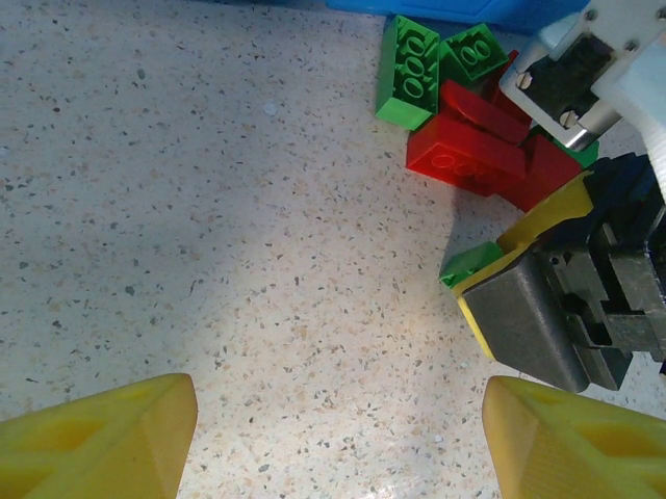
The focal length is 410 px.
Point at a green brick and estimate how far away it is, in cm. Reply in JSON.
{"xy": [408, 87], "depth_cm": 23.8}
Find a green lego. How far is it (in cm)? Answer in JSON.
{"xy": [468, 262], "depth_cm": 22.1}
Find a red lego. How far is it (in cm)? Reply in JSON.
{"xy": [450, 151], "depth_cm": 22.1}
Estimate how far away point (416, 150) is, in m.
0.235
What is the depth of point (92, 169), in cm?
17.3
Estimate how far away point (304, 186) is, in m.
0.212
